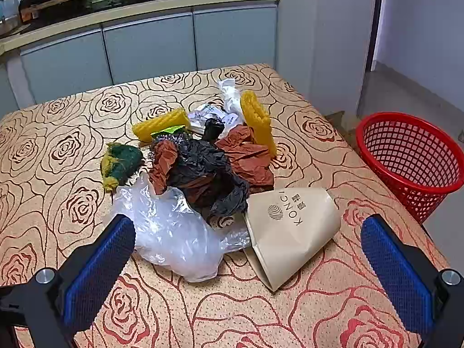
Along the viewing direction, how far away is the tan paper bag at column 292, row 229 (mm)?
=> 236 millimeters, roughly.
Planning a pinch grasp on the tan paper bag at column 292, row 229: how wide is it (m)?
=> It measures about 0.097 meters.
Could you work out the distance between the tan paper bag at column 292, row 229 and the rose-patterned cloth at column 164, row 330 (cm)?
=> 14.3 centimeters or so.
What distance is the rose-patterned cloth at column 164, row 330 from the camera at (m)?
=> 0.189 meters, roughly.
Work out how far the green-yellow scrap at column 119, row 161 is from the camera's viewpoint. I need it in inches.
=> Its depth is about 13.0 inches.
